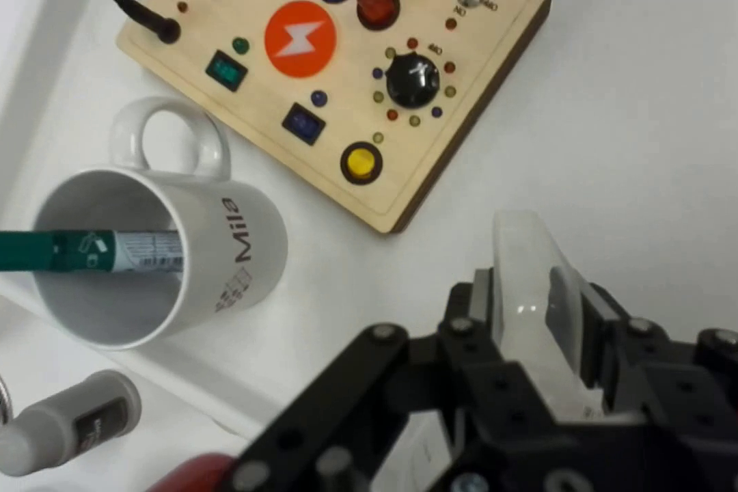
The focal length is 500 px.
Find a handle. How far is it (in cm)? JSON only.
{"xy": [522, 273], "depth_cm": 17.3}
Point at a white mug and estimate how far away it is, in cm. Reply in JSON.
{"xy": [211, 225], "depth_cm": 24.8}
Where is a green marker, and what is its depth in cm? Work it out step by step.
Pixel: (89, 251)
Endpoints: (88, 230), (88, 271)
Span in pixels = 271 - 230 = 41 px
Actual span ≈ 2.0 cm
Depth = focal length × actual span / span in pixels = 500 × 2.0 / 41 = 24.4 cm
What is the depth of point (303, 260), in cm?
32.3
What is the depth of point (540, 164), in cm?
29.2
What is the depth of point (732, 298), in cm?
27.7
